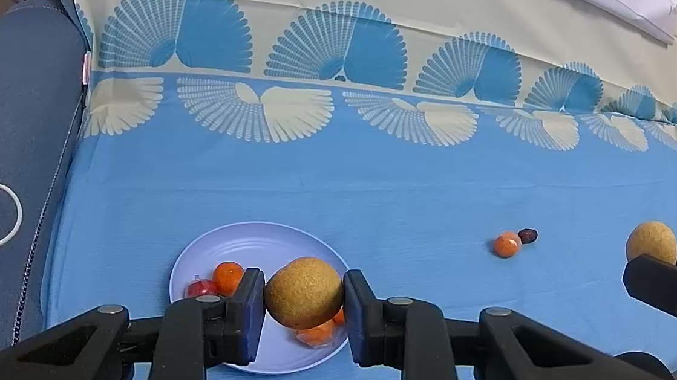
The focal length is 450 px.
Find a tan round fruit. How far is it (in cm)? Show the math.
Location: (305, 292)
Edges: (271, 316), (338, 274)
Apparent size = sqrt((338 - 271)^2 + (316 - 274)^2) = 79 px
True size: about 2.5 cm
Depth = focal length * true size / apparent size = 450 * 2.5 / 79 = 14.2 cm
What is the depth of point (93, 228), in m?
0.49
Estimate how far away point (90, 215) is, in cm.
50.6
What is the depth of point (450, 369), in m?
0.07
